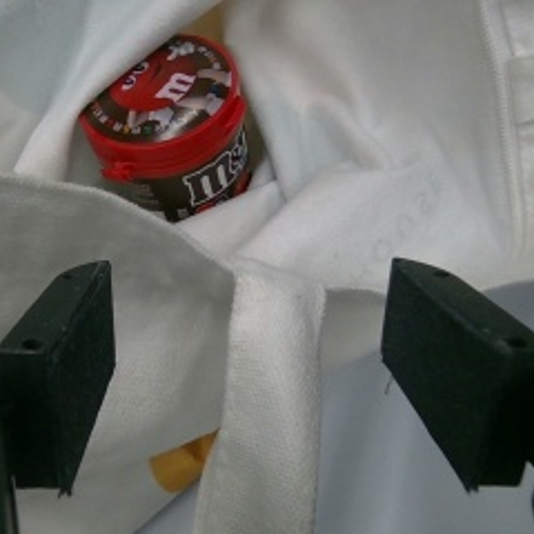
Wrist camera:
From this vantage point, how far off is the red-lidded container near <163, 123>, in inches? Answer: Around 6.9 in.
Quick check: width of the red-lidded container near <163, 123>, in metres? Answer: Around 0.058 m.
